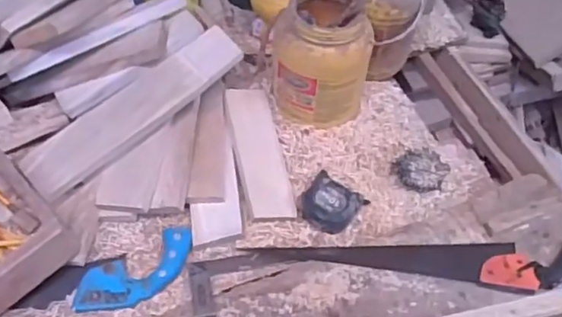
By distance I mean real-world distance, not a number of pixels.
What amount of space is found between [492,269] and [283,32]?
18.30 inches

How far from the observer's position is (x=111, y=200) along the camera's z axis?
82.7cm

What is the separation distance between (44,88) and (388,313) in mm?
647

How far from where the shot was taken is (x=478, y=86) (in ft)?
3.74

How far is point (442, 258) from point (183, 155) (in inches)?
16.33

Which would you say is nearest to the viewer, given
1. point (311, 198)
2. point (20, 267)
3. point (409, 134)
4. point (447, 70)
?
point (20, 267)

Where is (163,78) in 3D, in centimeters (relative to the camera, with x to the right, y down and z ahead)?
(-17.6, -11.9, 87.0)

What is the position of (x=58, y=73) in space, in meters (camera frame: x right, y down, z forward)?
(-0.358, -0.136, 0.935)

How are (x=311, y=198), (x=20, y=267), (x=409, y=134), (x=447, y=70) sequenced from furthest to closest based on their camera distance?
(x=447, y=70)
(x=409, y=134)
(x=311, y=198)
(x=20, y=267)

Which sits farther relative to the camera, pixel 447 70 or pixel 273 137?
pixel 447 70

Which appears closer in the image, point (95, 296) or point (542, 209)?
point (95, 296)

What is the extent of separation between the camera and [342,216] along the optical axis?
2.820ft

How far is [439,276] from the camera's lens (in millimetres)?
817

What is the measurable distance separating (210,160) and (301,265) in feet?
0.71

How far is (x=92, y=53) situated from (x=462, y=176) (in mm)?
639

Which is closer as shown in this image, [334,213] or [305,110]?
[334,213]

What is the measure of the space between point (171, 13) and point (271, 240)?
0.40m

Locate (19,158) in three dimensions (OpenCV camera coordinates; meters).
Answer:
(-0.385, 0.000, 0.857)

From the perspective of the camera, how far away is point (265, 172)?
0.92 metres

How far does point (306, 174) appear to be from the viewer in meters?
0.93

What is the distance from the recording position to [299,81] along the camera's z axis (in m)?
0.91

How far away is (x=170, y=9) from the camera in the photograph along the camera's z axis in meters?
0.95

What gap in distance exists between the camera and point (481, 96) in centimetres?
112.8
